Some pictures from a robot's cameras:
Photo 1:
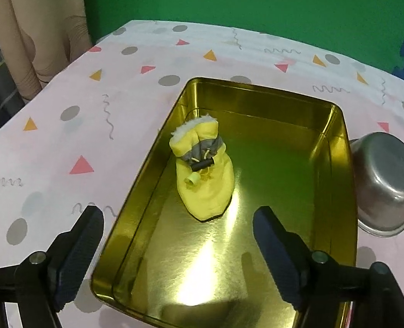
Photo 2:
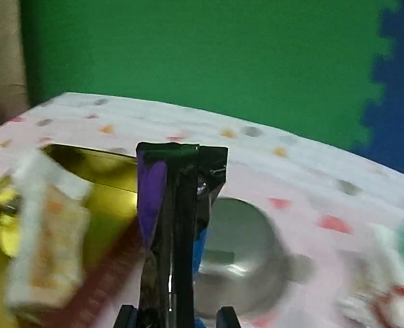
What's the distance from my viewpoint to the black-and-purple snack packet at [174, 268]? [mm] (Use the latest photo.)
100
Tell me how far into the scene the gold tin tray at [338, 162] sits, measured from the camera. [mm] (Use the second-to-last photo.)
211
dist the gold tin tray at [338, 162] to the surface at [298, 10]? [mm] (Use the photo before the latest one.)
332
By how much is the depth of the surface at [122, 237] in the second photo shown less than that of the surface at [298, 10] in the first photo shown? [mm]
146
